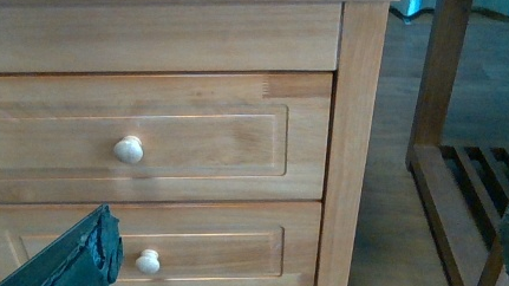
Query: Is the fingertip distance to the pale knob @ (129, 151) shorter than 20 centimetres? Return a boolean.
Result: False
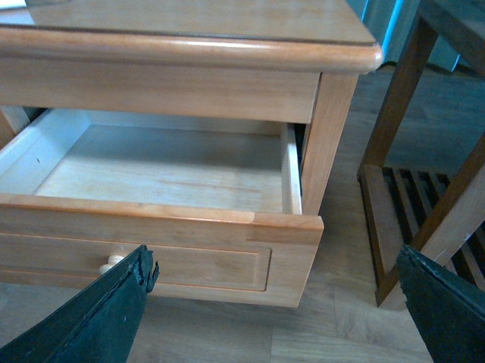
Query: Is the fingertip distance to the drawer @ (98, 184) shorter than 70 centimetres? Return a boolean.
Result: True
